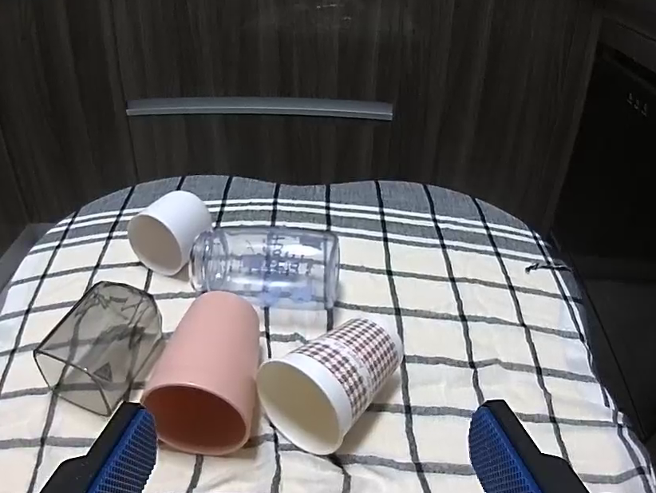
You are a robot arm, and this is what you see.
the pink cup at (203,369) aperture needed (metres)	0.07
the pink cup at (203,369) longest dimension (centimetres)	12
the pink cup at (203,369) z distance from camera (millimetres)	295
